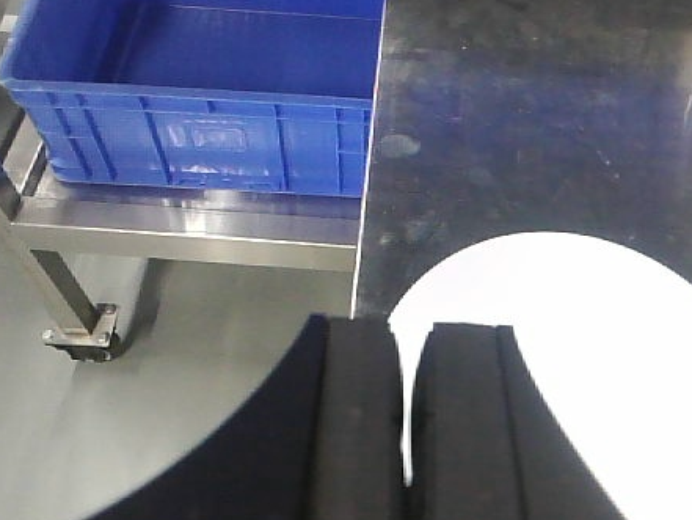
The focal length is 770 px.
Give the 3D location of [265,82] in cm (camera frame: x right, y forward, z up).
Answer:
(-10.8, 103.7, 23.8)

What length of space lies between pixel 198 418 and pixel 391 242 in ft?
2.903

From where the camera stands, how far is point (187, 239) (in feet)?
2.985

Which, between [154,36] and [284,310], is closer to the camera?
[154,36]

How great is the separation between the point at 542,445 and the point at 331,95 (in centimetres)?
96.6

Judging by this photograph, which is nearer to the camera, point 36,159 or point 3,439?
point 36,159

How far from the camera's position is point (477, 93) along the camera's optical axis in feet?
1.556

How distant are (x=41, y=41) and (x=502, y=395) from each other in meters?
0.904

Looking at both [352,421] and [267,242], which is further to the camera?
[267,242]

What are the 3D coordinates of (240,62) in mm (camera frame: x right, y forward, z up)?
(-144, 1059, 271)

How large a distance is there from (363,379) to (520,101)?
1.317 feet

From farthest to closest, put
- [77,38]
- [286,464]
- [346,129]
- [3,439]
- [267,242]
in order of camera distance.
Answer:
[3,439]
[77,38]
[267,242]
[346,129]
[286,464]

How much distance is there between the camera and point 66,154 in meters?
0.909

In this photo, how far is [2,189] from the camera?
886 mm

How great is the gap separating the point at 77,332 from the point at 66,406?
0.137 m

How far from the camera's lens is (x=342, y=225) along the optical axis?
904 mm

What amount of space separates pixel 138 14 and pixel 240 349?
542mm

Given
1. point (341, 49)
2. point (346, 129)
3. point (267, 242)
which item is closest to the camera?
point (346, 129)

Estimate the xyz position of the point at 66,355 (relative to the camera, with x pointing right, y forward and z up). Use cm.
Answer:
(-44.5, 129.7, -15.1)

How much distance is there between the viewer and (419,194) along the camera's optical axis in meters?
0.438

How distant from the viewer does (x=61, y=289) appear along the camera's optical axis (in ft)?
3.544

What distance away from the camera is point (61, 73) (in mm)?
936

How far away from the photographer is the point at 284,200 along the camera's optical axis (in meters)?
0.929
